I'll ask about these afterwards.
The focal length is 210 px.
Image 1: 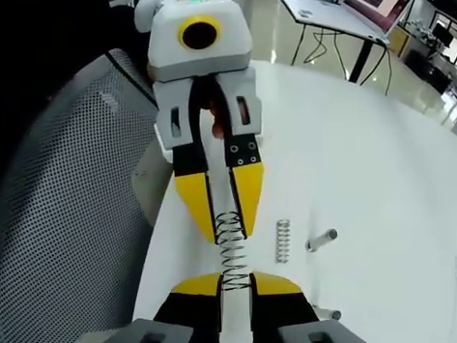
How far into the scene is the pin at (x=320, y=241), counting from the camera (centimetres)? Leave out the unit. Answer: 19.2
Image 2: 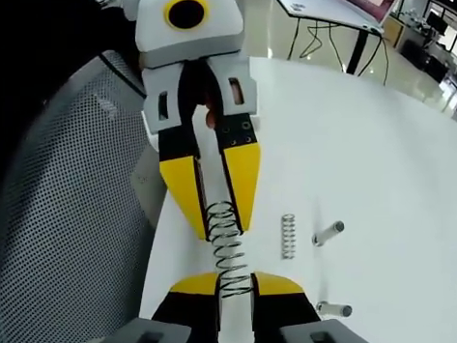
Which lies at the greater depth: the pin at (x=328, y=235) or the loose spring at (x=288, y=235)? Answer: loose spring
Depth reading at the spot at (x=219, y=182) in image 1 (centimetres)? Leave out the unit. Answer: 27.6
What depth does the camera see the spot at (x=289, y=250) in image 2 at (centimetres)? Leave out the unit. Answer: 21.3
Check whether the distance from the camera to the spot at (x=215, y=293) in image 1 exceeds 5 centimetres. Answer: Yes.
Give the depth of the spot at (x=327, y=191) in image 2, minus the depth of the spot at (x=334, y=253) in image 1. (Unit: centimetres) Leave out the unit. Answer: 3.6
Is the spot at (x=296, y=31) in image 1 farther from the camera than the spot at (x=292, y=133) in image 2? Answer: Yes.
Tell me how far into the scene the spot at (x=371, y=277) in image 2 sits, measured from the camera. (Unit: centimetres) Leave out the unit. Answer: 18.6
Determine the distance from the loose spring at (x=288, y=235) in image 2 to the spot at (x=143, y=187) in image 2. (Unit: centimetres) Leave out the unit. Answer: 19.1
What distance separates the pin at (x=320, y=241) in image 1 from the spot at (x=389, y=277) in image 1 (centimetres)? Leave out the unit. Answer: 15.2
